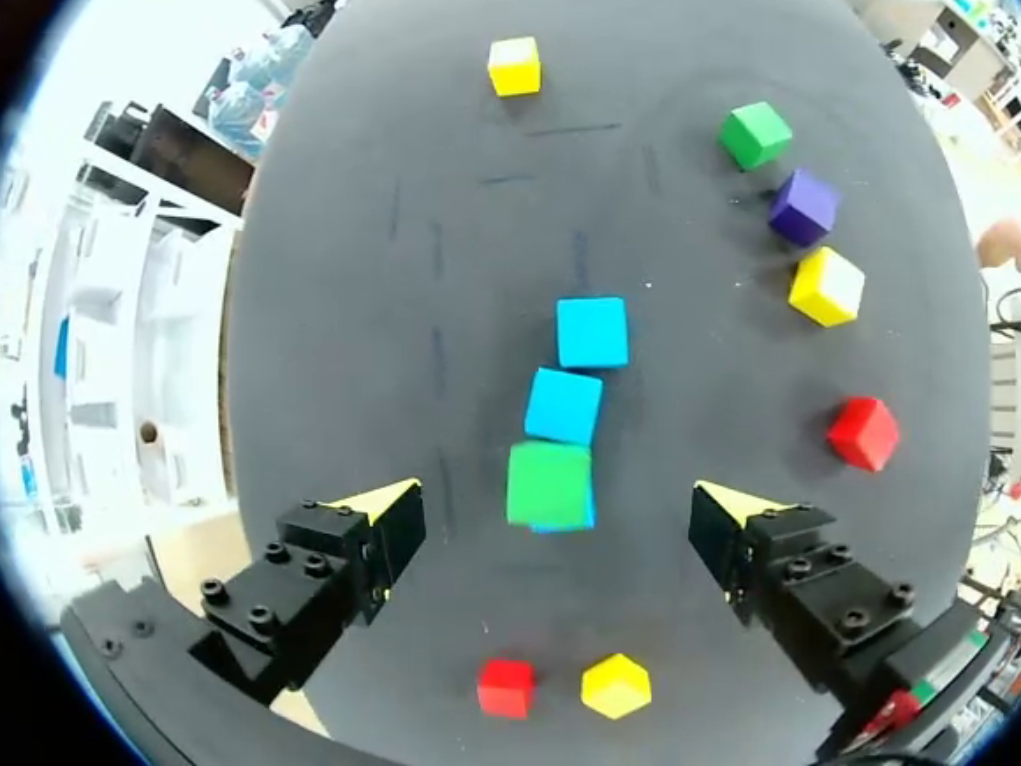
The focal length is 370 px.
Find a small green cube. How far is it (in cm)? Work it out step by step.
Pixel: (551, 481)
Endpoints: (507, 486), (590, 486)
Span in the image = 590 - 507 = 83 px
Real span ≈ 3.1 cm
Distance from the camera = focal length × real span / span in the image = 370 × 3.1 / 83 = 13.8 cm
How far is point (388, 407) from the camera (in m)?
0.201
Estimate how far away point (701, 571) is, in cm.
17.3
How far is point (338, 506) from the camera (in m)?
0.074
